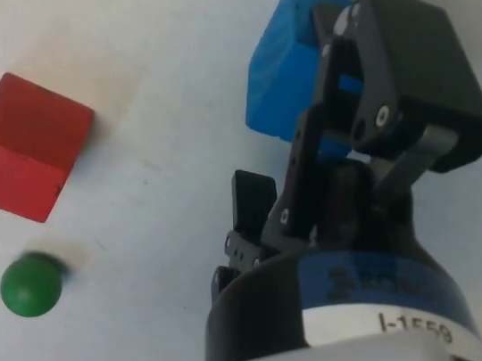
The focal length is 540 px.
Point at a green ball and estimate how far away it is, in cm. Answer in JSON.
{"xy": [31, 285], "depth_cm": 38.5}
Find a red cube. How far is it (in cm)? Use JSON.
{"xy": [22, 145], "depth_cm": 26.4}
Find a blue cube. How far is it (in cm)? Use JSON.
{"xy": [287, 70], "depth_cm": 21.4}
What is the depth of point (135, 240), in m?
0.390
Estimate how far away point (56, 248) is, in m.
0.404
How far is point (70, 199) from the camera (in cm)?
36.1
